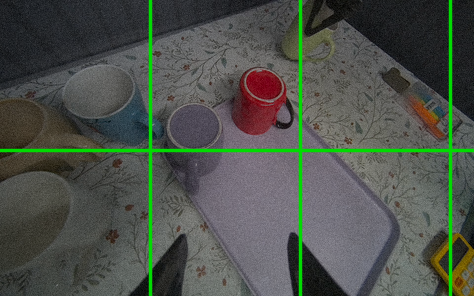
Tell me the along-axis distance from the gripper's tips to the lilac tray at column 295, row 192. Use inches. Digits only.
6.8
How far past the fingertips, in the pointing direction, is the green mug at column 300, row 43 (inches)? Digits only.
14.6
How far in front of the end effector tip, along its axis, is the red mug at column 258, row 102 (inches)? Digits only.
8.0
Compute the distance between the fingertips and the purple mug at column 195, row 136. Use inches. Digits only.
6.1
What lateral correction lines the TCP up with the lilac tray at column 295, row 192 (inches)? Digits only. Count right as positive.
4.2
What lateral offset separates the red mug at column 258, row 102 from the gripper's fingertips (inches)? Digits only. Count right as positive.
1.5
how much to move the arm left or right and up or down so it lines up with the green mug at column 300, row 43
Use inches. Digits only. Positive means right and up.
[5.8, 4.6]
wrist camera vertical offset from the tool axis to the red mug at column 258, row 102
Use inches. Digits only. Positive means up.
1.2
